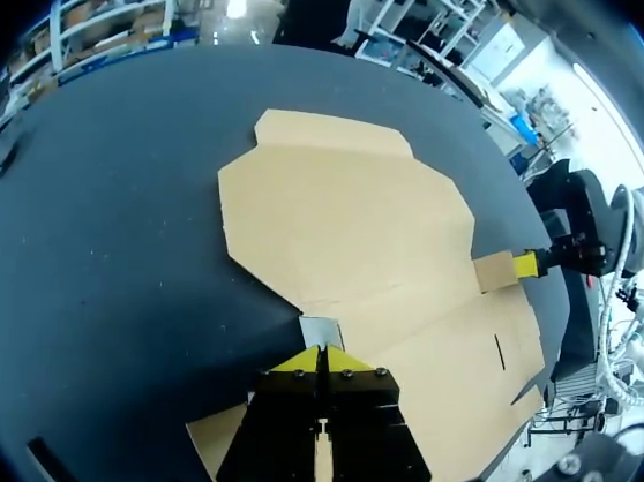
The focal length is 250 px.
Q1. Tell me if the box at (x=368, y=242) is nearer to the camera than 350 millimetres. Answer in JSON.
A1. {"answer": true}

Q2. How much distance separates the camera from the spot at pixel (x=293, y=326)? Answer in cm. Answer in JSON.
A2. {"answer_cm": 13.9}

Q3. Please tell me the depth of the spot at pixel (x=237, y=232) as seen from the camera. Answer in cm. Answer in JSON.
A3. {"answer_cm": 14.3}

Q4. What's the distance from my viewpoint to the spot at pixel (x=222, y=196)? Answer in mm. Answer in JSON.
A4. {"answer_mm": 151}

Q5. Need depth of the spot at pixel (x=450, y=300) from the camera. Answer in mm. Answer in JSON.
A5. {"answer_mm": 192}

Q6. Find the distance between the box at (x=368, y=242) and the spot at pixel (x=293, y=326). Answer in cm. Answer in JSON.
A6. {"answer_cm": 8.6}

